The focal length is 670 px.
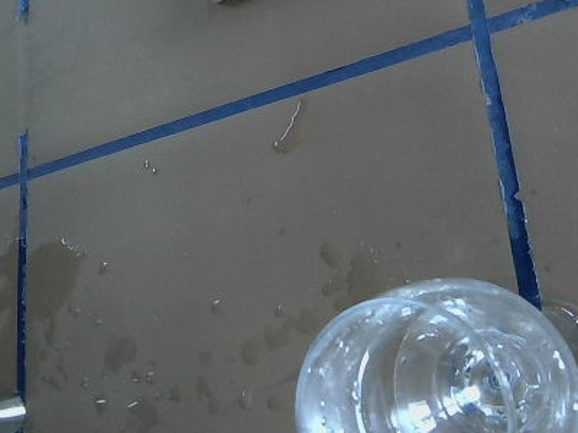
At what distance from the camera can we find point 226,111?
0.478 metres

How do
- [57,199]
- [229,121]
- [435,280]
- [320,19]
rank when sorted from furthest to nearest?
1. [57,199]
2. [229,121]
3. [320,19]
4. [435,280]

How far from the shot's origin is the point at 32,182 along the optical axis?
1.890ft

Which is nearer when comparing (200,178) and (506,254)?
(506,254)

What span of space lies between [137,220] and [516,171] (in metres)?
0.280

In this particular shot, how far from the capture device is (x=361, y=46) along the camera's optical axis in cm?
42.6

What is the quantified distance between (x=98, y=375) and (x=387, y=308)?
357mm

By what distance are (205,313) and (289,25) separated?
207 mm

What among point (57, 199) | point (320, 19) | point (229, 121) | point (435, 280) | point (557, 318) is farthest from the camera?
point (57, 199)

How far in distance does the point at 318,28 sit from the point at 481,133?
0.139 metres

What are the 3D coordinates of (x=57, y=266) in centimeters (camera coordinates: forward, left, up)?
(54.6, 18.4, -3.9)

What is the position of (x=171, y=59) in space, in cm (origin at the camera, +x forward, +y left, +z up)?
(51.3, 9.1, 12.1)

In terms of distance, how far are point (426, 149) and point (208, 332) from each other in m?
0.192

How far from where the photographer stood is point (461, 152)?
15.05 inches

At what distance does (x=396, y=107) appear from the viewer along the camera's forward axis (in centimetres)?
40.8

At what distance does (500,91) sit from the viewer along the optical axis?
0.374 metres

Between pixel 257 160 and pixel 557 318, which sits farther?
pixel 257 160

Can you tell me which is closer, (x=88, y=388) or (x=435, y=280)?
(x=435, y=280)

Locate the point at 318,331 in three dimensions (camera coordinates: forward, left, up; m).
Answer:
(0.415, -0.018, -0.070)

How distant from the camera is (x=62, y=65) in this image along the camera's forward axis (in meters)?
0.578

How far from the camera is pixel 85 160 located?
1.792 feet

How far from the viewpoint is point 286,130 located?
0.448 metres

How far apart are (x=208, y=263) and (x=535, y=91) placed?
24.1 cm
